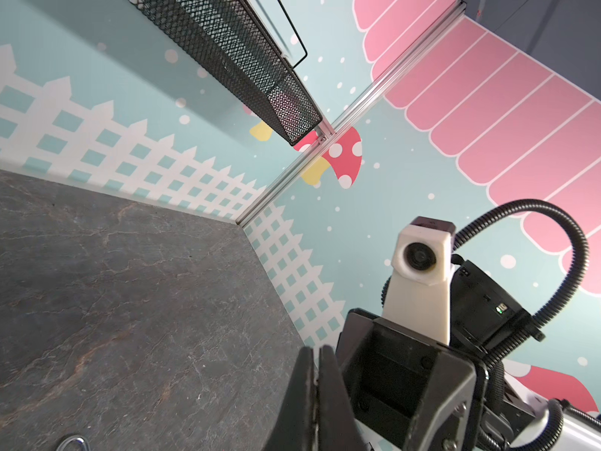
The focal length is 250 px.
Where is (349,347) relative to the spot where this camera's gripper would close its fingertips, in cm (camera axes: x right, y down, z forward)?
(2.8, 2.4, 6.6)

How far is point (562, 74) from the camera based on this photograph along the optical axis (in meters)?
0.583

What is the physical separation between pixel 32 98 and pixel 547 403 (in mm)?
776

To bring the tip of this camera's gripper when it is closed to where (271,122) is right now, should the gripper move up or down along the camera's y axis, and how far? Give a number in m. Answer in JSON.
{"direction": "up", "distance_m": 0.232}

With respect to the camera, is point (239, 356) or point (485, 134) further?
point (485, 134)

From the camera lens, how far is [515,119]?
613mm

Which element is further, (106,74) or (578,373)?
(578,373)

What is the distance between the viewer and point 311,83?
64.7 centimetres

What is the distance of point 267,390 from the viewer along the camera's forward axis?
525 mm

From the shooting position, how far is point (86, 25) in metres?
0.364

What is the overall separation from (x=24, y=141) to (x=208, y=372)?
18.25 inches

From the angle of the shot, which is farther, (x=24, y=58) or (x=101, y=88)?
(x=101, y=88)

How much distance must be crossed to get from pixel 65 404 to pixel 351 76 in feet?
2.692

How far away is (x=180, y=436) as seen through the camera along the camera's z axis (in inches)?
14.14

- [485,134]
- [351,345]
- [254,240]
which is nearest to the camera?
[351,345]

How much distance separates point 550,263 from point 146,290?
845 millimetres

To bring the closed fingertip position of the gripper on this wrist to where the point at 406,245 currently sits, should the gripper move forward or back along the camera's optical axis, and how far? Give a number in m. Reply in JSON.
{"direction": "forward", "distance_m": 0.078}

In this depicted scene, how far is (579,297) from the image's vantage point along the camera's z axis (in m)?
0.522

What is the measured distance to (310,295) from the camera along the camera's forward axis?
80.2cm

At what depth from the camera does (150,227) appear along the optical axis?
1.825ft

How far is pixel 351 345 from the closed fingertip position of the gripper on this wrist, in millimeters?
76

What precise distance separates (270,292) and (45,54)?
63.9 cm

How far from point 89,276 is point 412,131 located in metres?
0.804

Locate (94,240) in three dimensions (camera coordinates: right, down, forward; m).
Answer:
(-0.343, 0.023, 0.440)

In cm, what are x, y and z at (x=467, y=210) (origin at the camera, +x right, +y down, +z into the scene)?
(44.0, -3.8, 63.6)

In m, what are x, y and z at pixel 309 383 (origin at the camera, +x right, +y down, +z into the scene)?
(0.003, 0.043, 0.074)

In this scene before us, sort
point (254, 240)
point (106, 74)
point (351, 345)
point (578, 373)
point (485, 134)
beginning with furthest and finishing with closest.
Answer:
1. point (254, 240)
2. point (485, 134)
3. point (578, 373)
4. point (106, 74)
5. point (351, 345)
